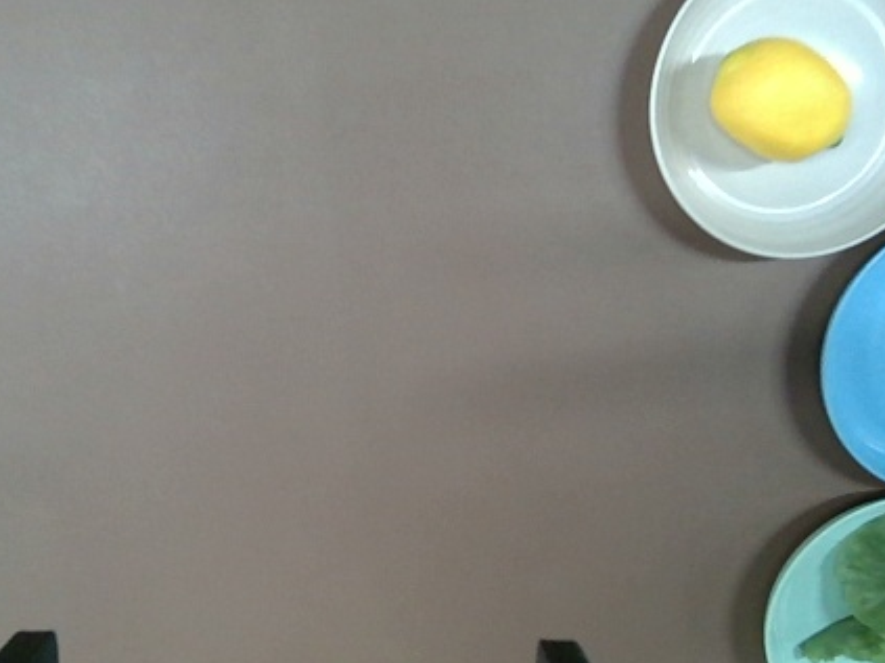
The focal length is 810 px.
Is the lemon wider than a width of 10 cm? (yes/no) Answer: no
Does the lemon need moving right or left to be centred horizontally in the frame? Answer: left
